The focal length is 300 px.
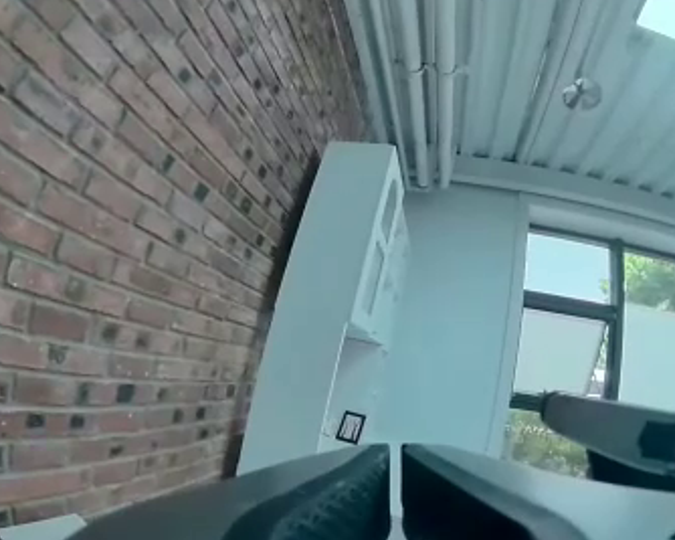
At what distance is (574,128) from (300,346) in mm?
2254

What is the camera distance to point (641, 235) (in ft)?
6.07

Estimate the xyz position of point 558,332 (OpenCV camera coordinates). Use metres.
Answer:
(1.763, 0.494, 2.015)

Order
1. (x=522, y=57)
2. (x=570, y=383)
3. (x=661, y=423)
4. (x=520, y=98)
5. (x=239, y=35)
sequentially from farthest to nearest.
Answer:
(x=570, y=383)
(x=520, y=98)
(x=522, y=57)
(x=239, y=35)
(x=661, y=423)

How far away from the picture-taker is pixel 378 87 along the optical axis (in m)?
1.59

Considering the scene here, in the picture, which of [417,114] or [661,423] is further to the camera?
[417,114]

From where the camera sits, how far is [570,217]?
6.767 feet

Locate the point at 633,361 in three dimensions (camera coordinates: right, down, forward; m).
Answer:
(2.396, 0.729, 1.721)

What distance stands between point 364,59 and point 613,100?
5.086ft

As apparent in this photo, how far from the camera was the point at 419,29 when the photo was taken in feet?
4.12

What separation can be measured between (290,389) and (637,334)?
279.4cm

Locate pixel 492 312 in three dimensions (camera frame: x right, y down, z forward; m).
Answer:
(1.076, 0.293, 1.936)

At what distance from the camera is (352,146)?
3.619ft

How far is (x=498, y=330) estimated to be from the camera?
74.18 inches

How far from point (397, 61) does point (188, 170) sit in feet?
4.26

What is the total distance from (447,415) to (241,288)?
161.4 centimetres

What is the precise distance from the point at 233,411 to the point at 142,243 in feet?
1.98

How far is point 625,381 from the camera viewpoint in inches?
66.64

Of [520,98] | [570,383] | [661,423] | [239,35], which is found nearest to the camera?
[661,423]

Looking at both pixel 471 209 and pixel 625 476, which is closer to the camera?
pixel 625 476

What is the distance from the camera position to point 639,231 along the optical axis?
71.64 inches

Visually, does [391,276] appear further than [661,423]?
Yes

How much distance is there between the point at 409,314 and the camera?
6.822ft
